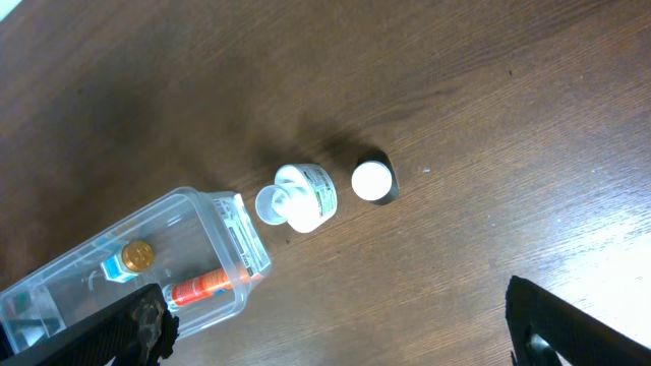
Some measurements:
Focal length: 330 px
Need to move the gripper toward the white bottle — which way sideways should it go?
Left.

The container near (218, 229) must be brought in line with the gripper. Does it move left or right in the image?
Right.

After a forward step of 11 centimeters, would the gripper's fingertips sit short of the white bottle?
Yes.

